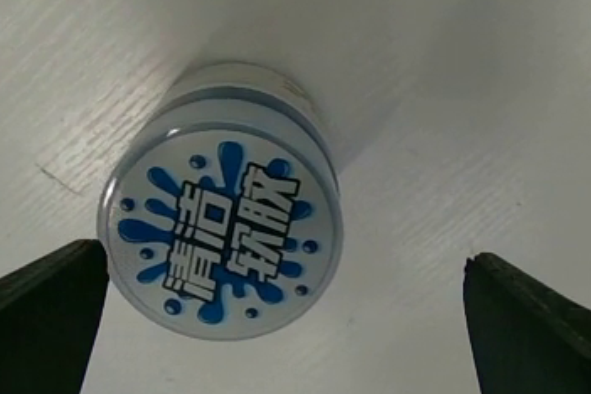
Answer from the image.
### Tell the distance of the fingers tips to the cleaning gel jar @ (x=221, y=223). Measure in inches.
About 1.1 in.

